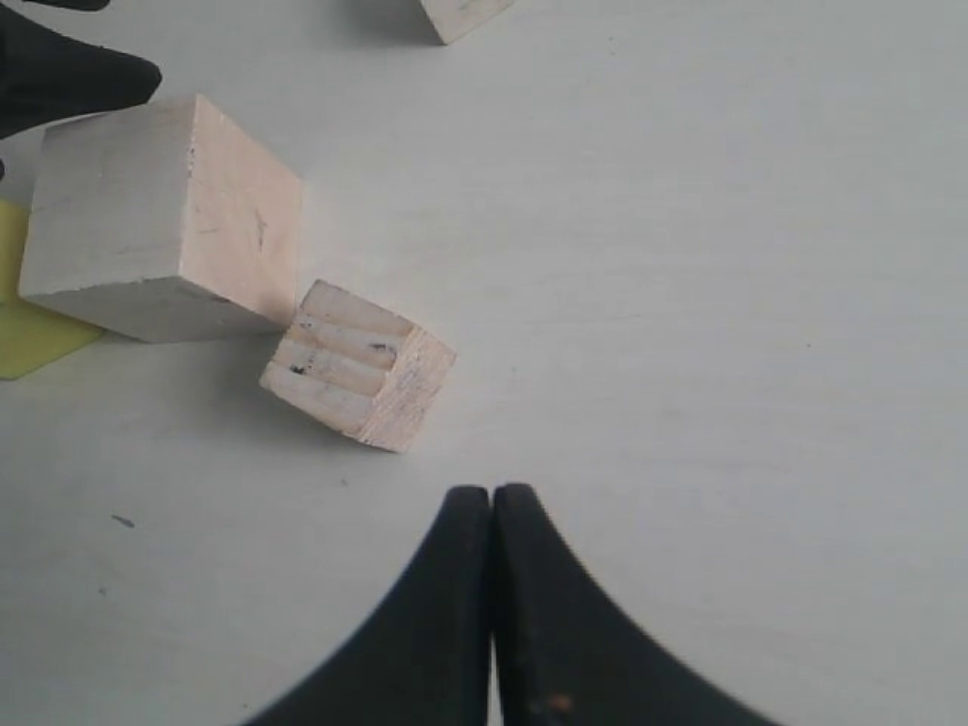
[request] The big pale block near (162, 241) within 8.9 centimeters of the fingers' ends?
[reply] No.
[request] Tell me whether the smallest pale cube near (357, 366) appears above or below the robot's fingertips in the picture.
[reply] Above.
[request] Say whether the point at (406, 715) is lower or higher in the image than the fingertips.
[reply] Lower.
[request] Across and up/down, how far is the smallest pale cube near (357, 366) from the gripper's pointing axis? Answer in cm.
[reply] 4.7 centimeters to the left, 3.8 centimeters down.
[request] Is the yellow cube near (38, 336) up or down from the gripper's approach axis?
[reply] Down.
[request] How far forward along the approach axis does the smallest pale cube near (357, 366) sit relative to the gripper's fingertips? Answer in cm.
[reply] Approx. 16.3 centimeters.
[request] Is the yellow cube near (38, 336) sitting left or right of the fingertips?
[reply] Left.
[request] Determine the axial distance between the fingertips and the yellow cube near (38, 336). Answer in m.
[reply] Approx. 0.253 meters.
